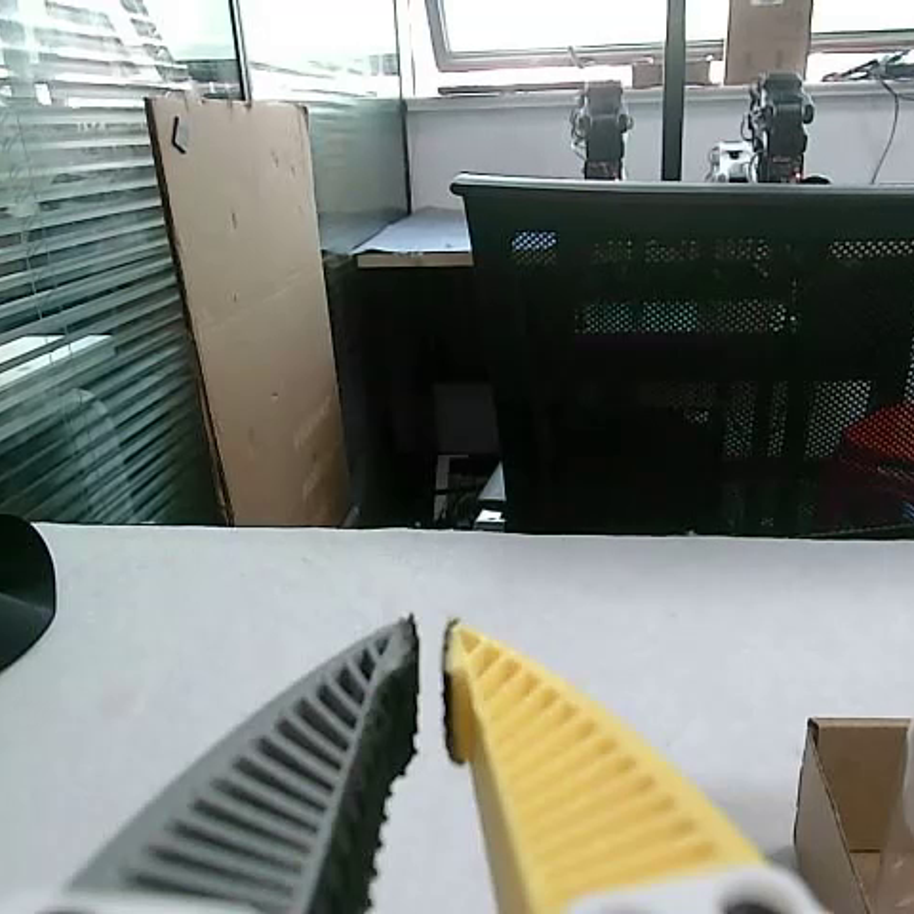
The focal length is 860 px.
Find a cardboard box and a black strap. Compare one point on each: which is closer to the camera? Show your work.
Cardboard box: pixel (770, 29), depth ≈ 153.7 cm
Black strap: pixel (8, 610), depth ≈ 41.4 cm
Compare the depths: 41.4 < 153.7
Closer: black strap
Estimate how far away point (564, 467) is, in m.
0.696
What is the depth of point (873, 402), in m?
0.640
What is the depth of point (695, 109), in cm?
161.7
